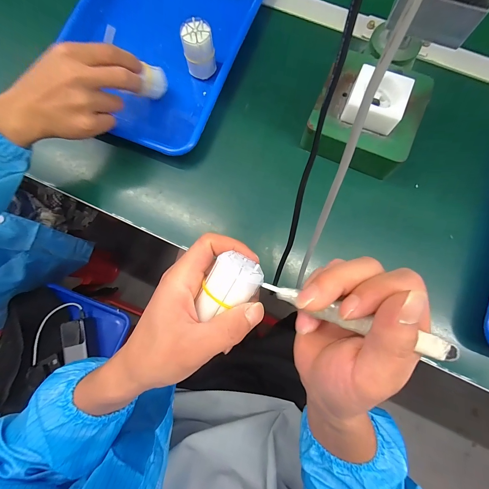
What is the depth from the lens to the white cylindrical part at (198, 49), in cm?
34.8
